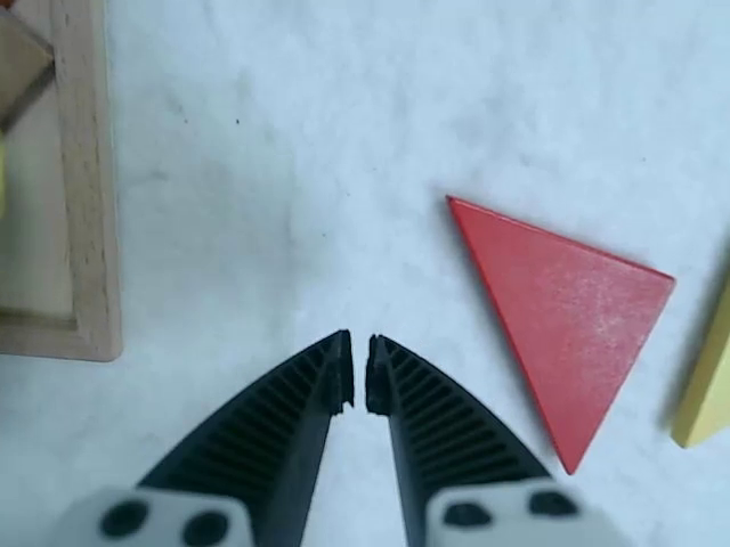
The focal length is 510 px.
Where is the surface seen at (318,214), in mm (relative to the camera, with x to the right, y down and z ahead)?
(-16, -17, 145)

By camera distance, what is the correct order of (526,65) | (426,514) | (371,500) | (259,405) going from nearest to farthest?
1. (426,514)
2. (259,405)
3. (526,65)
4. (371,500)

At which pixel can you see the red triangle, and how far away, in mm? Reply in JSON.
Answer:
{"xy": [565, 307], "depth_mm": 145}

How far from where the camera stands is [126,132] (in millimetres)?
140

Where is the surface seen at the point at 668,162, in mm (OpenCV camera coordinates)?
(80, -31, 142)

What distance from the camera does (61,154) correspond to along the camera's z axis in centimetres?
14.0

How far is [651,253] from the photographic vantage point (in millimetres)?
148

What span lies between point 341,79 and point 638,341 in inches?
4.34

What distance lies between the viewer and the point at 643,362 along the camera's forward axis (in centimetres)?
15.8

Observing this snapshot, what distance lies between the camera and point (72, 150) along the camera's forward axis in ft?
0.45

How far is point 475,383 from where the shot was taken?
159 millimetres

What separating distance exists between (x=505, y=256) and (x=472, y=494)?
7.6cm

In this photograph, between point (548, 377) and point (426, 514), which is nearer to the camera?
point (426, 514)

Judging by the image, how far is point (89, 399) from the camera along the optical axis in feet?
0.53

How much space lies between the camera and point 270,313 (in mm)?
154

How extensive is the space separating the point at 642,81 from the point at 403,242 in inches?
2.99

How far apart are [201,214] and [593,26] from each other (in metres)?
0.12

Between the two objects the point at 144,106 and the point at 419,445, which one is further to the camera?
the point at 144,106
